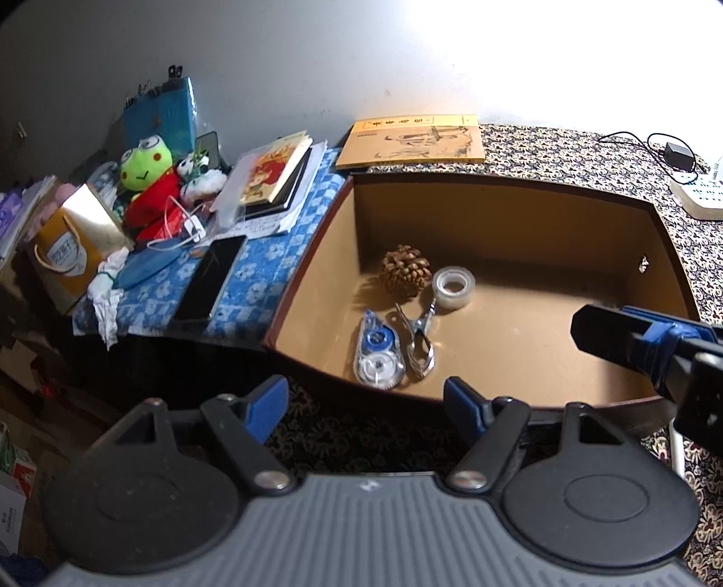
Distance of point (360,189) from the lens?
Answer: 318 mm.
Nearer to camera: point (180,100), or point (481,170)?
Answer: Point (481,170).
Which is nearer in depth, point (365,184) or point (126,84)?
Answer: Point (365,184).
